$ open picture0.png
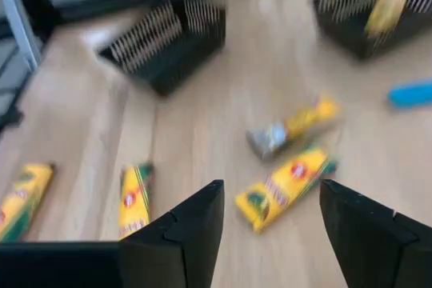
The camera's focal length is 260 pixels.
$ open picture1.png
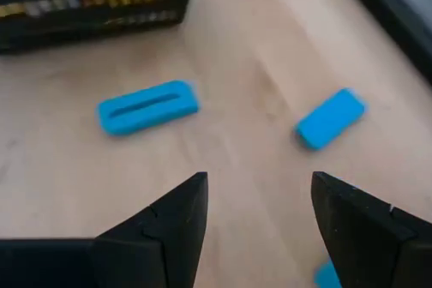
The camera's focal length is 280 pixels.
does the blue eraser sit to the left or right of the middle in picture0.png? right
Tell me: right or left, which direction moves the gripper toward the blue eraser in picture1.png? left
